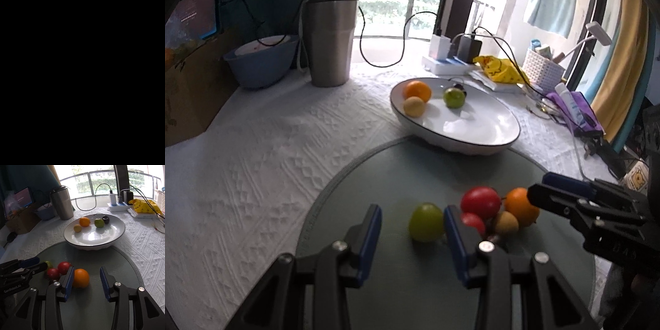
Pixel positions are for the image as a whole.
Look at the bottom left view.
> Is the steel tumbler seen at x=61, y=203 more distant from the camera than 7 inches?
yes
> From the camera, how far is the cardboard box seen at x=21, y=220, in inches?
13.2 inches
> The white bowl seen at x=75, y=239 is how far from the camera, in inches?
9.3 inches
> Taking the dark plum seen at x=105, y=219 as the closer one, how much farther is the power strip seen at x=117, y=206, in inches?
2.9 inches
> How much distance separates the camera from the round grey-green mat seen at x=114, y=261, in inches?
6.4 inches
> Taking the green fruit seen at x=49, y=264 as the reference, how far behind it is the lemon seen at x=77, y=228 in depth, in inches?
3.0 inches
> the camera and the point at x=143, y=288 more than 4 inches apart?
no
